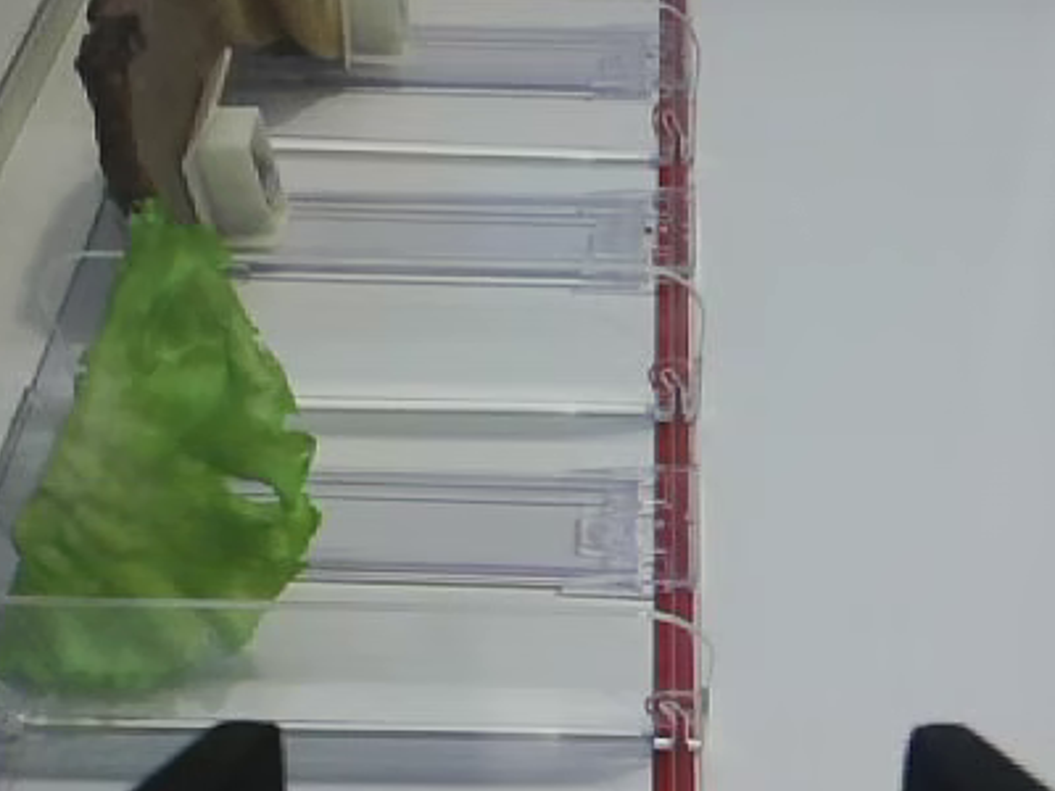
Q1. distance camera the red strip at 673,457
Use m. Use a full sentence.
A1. The distance from the camera to the red strip at 673,457 is 0.366 metres.

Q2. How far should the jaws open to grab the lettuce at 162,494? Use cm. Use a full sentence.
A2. In reality, the lettuce at 162,494 is 6.4 centimetres wide.

